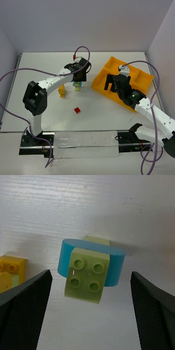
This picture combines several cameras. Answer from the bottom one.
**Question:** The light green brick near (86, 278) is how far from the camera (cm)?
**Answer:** About 15.8 centimeters.

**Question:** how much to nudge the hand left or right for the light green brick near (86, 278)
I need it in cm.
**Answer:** 0.3 centimeters to the left.

